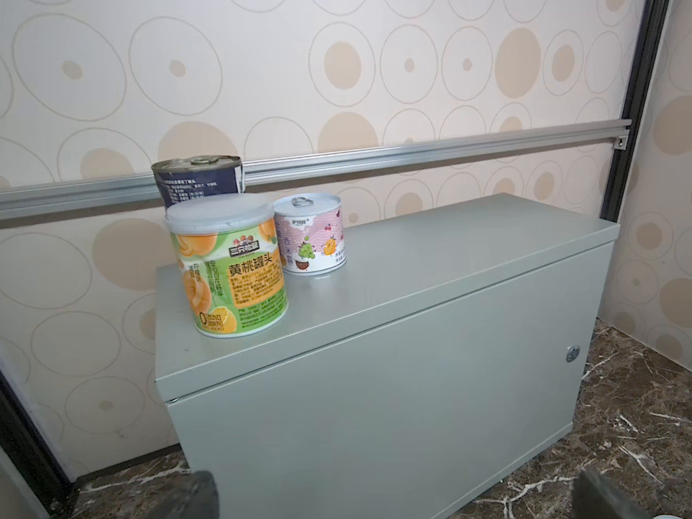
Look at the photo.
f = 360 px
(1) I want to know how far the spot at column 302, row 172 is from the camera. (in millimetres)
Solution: about 577 millimetres
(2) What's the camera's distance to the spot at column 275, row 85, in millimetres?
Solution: about 557 millimetres
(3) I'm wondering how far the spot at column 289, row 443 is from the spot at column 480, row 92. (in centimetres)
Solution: about 62.2 centimetres
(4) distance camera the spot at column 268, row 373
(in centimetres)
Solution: about 29.1 centimetres
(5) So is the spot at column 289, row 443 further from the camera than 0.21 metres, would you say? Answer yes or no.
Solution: yes
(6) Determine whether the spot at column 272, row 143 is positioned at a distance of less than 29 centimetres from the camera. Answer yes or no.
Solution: no
